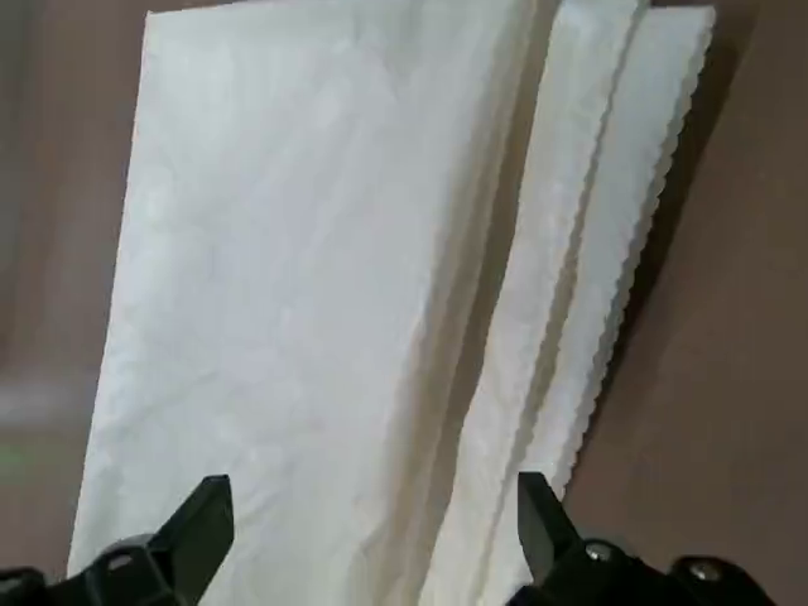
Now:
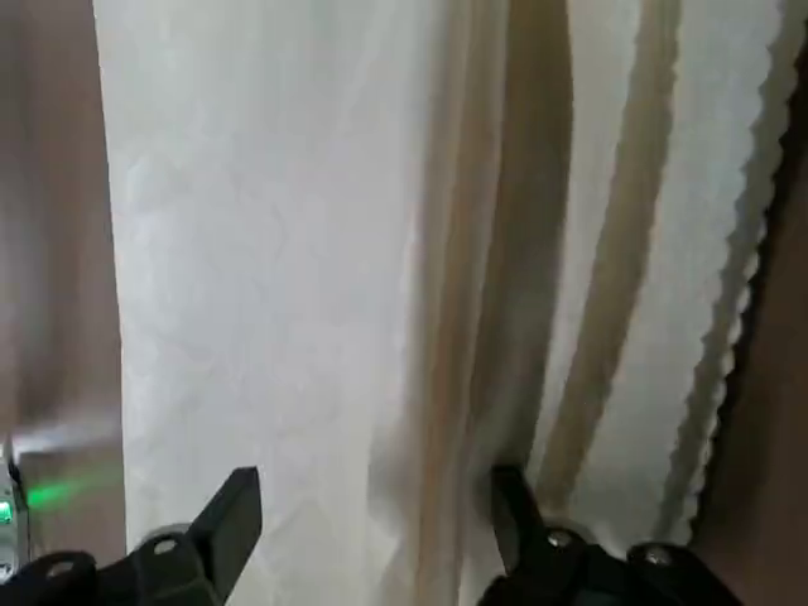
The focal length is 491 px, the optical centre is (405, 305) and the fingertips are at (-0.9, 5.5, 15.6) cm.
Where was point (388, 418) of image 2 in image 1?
[375, 438]
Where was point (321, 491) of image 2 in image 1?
[294, 485]
